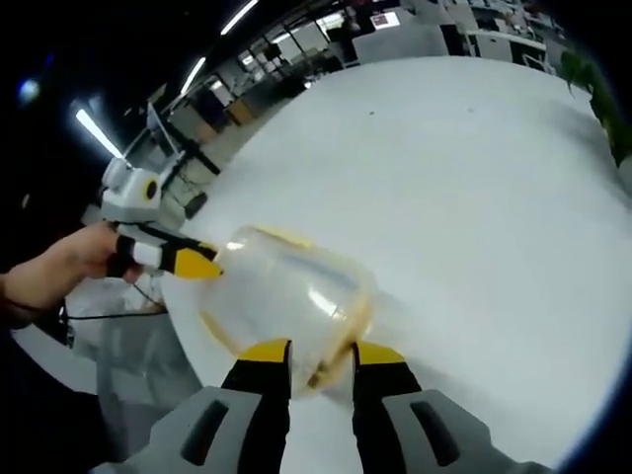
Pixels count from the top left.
What is the depth value of the point at 317,194?
Answer:
Approx. 31.4cm
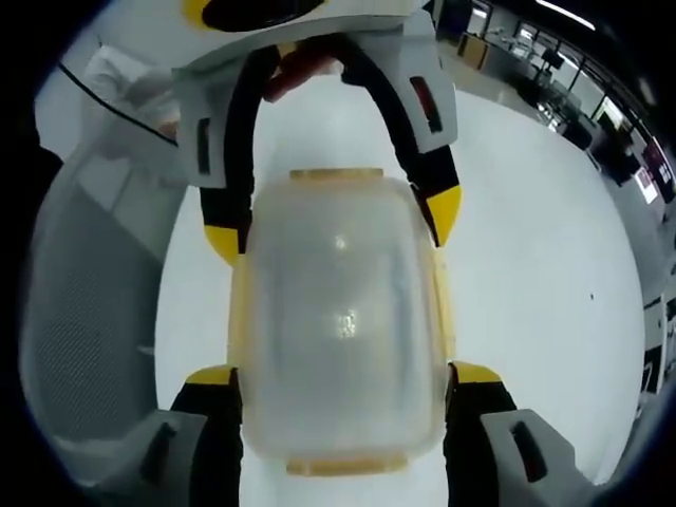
What is the depth value of the point at 256,182?
Answer:
Approx. 23.0cm
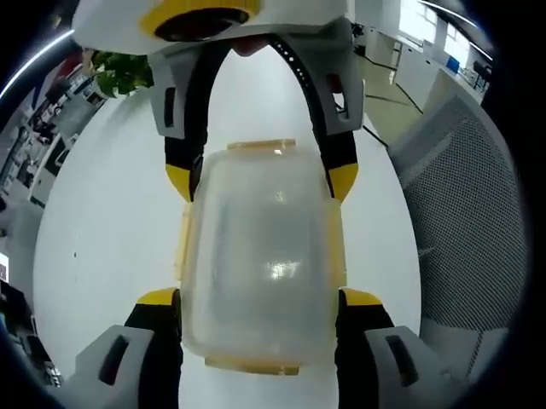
What is the depth value of the point at 156,270?
Answer:
Approx. 18.9cm
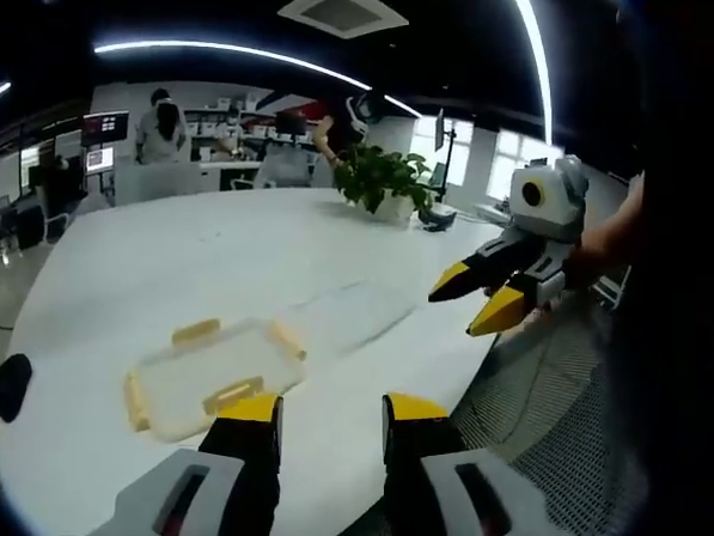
What is the depth value of the point at 432,284?
Answer:
Approx. 52.2cm
